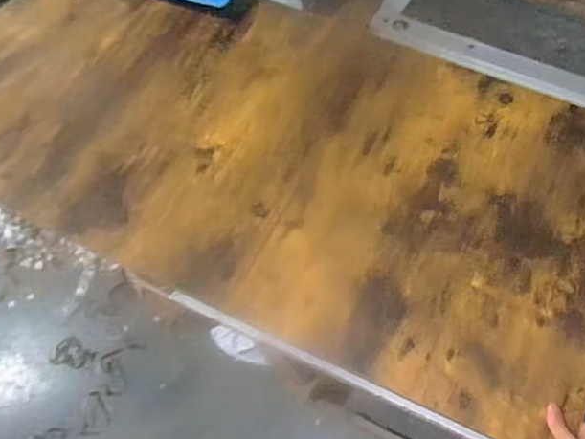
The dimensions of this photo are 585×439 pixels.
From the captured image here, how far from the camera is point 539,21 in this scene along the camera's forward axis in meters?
2.128

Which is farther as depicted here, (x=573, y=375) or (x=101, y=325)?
(x=101, y=325)

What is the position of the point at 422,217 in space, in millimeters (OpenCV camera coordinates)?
(203, -2, 816)

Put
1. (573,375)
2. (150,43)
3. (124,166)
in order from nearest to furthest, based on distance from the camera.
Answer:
(573,375) < (124,166) < (150,43)

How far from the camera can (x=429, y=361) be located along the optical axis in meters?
0.708

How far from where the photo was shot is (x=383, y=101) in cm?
94.4

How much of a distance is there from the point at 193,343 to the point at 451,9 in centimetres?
169.6

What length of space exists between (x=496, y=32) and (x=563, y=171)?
5.651 ft

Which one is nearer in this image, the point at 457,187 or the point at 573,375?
the point at 573,375

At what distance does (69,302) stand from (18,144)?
1.009m

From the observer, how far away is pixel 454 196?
823 mm

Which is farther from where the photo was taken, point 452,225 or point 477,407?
point 452,225

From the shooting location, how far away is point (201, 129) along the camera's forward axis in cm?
97.9

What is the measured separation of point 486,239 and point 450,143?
0.187m

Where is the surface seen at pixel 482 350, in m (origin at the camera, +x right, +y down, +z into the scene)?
(0.258, 0.179, 0.699)

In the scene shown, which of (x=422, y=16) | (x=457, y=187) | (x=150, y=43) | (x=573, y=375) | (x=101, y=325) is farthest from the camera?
(x=422, y=16)

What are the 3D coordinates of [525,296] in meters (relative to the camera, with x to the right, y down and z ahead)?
(0.329, 0.109, 0.717)

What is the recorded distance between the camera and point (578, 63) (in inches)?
83.06

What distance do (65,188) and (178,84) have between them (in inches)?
9.89

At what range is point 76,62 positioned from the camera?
111.6cm

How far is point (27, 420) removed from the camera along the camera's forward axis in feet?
5.765

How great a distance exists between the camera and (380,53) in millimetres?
992

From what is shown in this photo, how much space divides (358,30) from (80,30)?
507 mm
